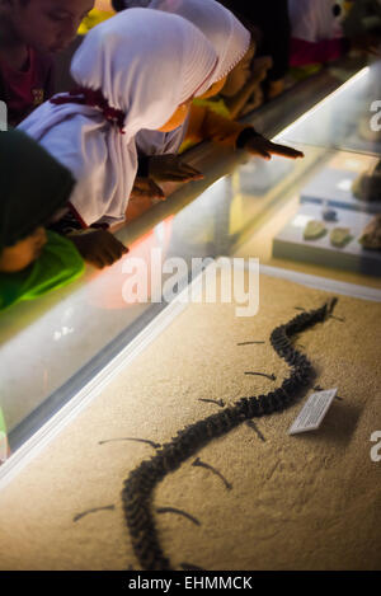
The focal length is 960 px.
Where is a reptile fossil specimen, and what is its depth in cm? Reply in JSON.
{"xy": [211, 431], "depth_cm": 229.2}
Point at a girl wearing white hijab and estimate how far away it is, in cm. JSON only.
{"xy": [122, 103], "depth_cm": 189.7}
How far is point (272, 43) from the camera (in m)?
3.080
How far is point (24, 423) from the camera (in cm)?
214.6
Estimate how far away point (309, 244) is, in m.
3.318
